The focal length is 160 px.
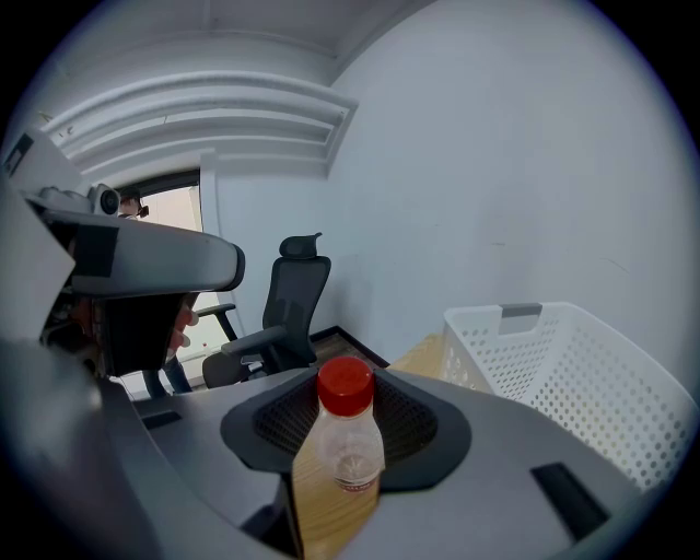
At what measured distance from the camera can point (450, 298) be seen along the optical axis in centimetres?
72.2

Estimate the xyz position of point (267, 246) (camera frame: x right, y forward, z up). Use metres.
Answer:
(-0.636, 1.222, 0.327)

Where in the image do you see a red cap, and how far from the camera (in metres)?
(346, 386), 0.091 metres

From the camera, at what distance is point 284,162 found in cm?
111.5

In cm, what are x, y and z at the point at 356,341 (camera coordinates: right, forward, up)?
(8.0, 151.3, -50.7)

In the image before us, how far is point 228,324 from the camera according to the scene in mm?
883

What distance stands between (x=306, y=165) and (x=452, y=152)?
115.4 cm

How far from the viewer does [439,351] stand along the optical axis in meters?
0.406

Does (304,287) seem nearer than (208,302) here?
Yes

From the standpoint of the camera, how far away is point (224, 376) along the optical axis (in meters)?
0.685

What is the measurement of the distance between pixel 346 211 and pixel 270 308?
2.982ft

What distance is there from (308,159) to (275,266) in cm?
98.2

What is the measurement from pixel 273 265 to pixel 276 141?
1032 millimetres

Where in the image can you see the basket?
(569, 365)

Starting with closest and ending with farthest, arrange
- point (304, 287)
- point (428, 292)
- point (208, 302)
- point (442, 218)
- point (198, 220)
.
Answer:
point (442, 218)
point (428, 292)
point (304, 287)
point (198, 220)
point (208, 302)

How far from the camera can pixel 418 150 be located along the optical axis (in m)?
0.639

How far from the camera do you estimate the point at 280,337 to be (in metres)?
0.585

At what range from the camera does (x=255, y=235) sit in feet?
3.779

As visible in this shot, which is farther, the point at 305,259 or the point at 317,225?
the point at 317,225
